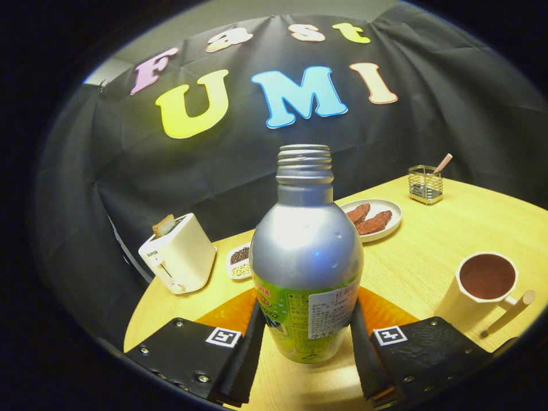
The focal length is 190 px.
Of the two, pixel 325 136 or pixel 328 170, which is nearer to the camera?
pixel 328 170

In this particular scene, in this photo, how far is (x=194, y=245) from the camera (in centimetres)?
43.5

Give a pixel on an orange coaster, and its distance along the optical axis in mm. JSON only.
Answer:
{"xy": [388, 310], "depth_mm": 80}

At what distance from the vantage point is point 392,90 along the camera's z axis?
2.004ft

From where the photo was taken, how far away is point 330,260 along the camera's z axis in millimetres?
75

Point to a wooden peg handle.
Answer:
(510, 314)

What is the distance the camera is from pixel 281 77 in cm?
58.8

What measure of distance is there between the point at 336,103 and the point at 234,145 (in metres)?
0.451

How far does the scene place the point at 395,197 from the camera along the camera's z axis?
50.7 centimetres

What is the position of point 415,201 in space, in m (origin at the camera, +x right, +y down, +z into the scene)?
(0.419, -0.020, 0.444)

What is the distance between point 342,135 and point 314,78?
319 mm

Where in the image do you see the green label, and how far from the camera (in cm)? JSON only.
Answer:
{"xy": [289, 310], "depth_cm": 8.2}

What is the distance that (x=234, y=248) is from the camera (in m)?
0.559

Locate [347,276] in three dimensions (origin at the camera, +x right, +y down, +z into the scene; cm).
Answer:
(3.4, 3.9, 7.7)

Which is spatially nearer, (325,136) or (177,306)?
(177,306)

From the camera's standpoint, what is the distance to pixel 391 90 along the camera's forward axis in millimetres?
612

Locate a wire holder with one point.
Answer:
[426, 184]

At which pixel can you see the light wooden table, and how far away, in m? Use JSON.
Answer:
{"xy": [451, 229], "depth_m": 0.278}

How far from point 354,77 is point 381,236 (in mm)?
800

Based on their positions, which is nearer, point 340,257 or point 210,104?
point 340,257

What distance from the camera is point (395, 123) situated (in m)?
0.666

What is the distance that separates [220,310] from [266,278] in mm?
52
